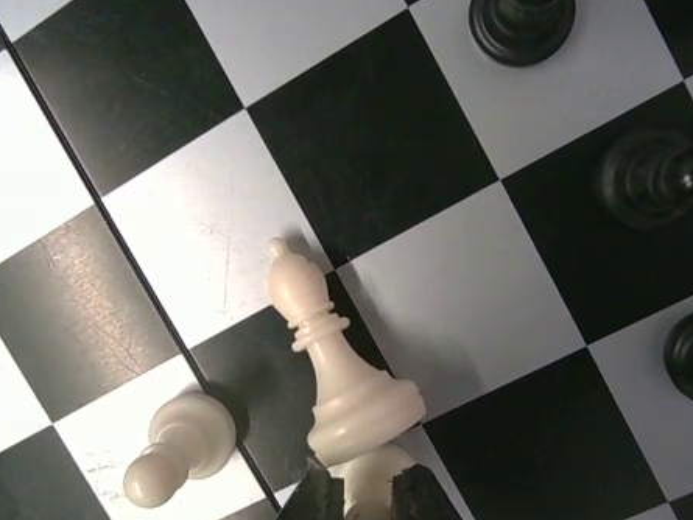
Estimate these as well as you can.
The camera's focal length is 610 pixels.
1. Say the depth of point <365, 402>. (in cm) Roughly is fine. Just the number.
9
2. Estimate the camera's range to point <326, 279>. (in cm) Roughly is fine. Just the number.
11
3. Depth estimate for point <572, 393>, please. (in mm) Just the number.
103
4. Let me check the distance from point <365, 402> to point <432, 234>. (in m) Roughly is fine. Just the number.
0.03
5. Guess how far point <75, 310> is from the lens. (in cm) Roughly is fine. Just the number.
12
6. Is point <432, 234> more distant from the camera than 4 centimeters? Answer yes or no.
Yes.
